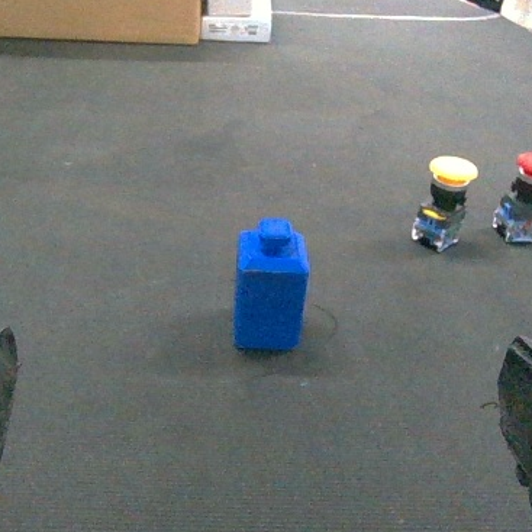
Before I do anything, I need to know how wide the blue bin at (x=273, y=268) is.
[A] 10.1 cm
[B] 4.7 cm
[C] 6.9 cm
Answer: [B] 4.7 cm
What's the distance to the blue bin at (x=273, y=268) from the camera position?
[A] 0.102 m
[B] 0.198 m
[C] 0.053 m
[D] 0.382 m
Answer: [D] 0.382 m
